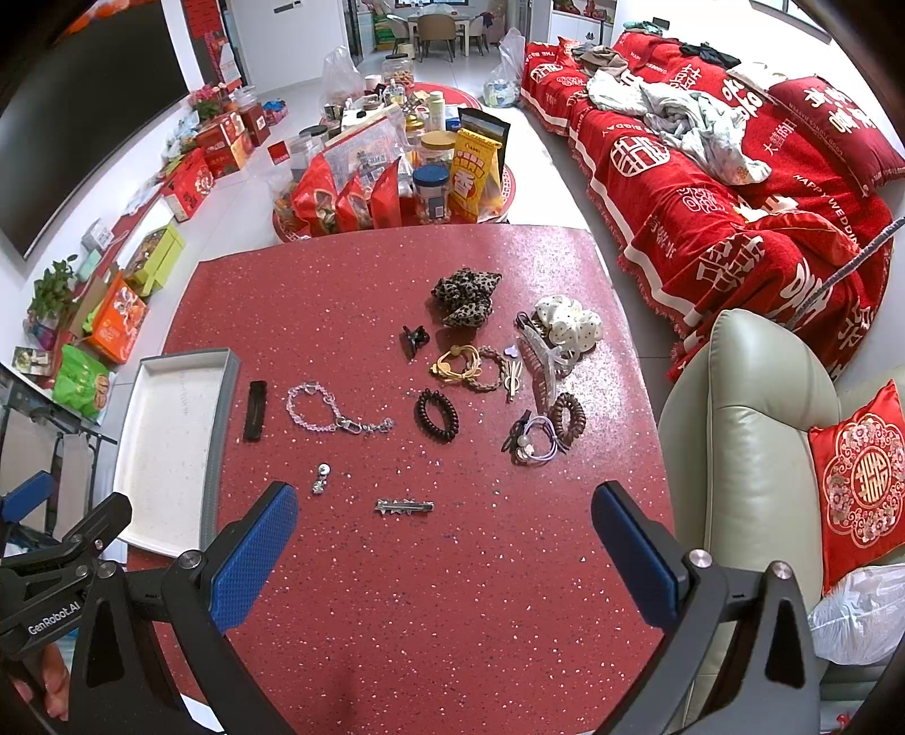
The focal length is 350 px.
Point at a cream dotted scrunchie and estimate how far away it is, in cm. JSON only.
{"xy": [569, 325], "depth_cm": 41.7}
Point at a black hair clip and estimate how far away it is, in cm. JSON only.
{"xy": [255, 410], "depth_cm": 40.5}
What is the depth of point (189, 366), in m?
0.435
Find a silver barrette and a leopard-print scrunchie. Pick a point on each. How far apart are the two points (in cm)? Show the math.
Silver barrette: at (405, 505), depth ≈ 35.0 cm
Leopard-print scrunchie: at (465, 297), depth ≈ 43.9 cm
Difference in the image plane ≈ 25.0 cm
Depth difference = 43.9 - 35.0 = 8.9 cm
Total distance = sqrt(difference in the image plane^2 + depth difference^2) = sqrt(25.0^2 + 8.9^2) = 26.5 cm
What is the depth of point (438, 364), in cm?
42.4
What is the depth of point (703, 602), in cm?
4.8
